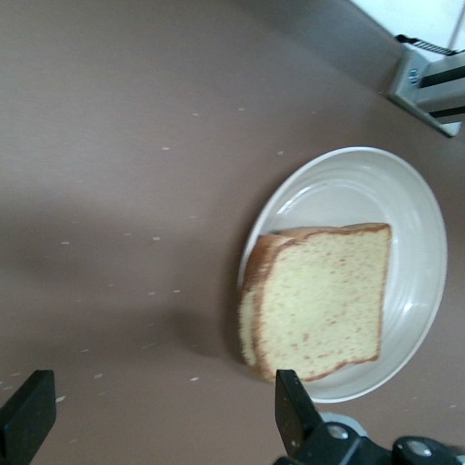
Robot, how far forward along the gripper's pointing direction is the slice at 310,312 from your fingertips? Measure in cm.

About 9.1 cm

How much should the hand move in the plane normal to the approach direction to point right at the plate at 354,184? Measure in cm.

Right 14.1 cm, up 9.2 cm

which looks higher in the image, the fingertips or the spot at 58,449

The fingertips

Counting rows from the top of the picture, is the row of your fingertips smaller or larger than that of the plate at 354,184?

Larger

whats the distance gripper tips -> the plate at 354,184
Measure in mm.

About 221 mm

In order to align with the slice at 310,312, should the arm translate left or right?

Right

